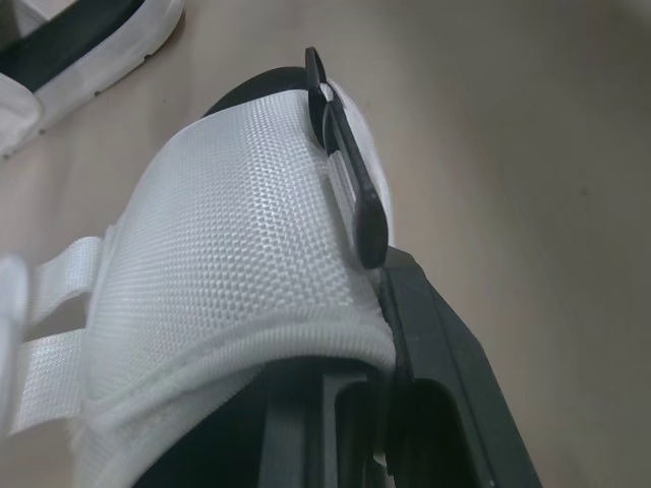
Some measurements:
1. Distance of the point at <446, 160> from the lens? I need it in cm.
I'd estimate 15.3cm.
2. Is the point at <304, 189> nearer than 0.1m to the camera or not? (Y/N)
Y
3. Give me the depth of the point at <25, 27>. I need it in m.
Estimated at 0.267m.
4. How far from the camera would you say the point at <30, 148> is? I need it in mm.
Around 282mm.
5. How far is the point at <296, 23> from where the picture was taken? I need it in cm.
Somewhere near 23.5cm.
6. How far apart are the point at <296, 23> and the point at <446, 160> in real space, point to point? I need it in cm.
About 14.3cm apart.
